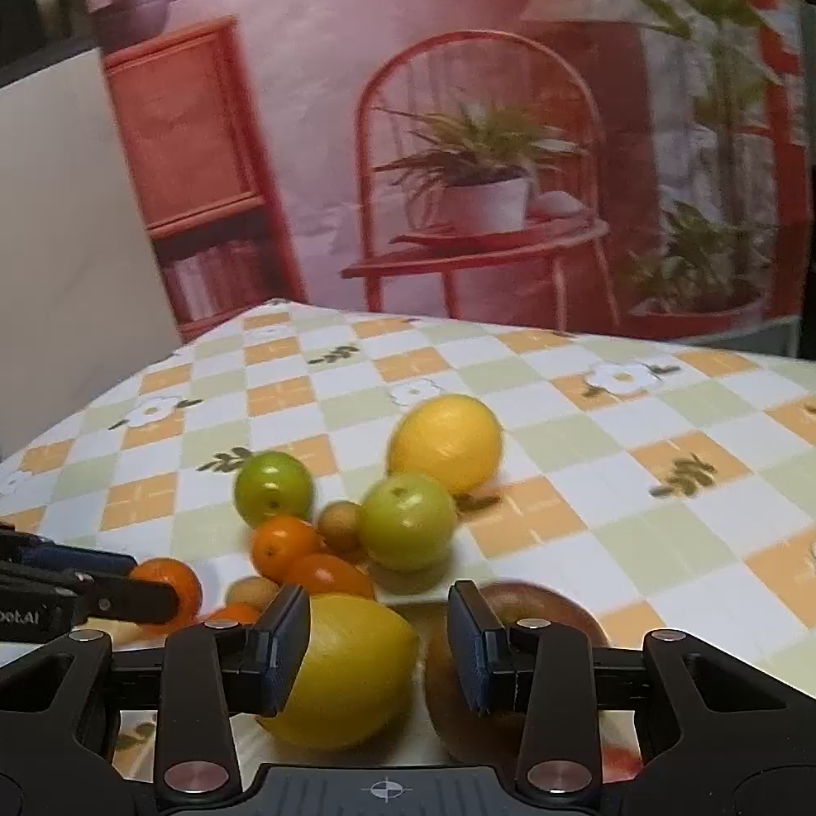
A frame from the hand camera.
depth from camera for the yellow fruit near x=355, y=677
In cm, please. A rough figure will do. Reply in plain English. The yellow fruit near x=355, y=677 sits 19 centimetres from the camera.
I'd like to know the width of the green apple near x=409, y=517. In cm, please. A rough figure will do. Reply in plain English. A grasp on the green apple near x=409, y=517 requires a jaw opening of about 4 centimetres.
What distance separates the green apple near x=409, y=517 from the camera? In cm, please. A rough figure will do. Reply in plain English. From where the picture was taken, the green apple near x=409, y=517 is about 28 centimetres away.
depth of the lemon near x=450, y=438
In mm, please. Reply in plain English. The lemon near x=450, y=438 appears at a camera distance of 314 millimetres.
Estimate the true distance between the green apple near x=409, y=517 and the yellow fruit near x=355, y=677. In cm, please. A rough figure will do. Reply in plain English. The direct distance between the green apple near x=409, y=517 and the yellow fruit near x=355, y=677 works out to 10 centimetres.
